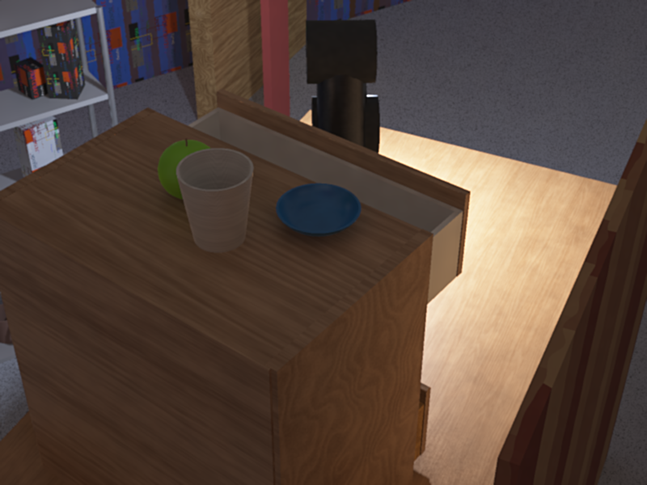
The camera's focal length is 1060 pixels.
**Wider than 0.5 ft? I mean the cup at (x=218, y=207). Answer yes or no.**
No

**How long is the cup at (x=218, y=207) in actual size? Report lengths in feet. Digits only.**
0.4

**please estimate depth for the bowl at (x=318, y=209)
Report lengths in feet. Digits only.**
4.3

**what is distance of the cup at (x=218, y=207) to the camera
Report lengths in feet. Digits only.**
3.9

